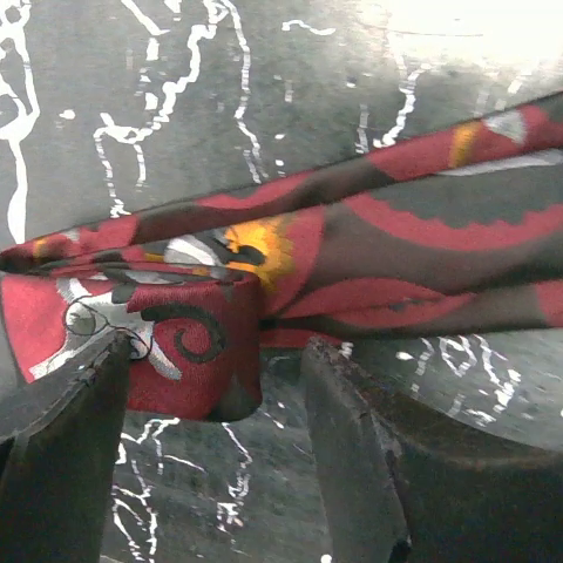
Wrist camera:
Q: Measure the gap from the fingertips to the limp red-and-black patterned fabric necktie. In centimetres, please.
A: 7.8cm
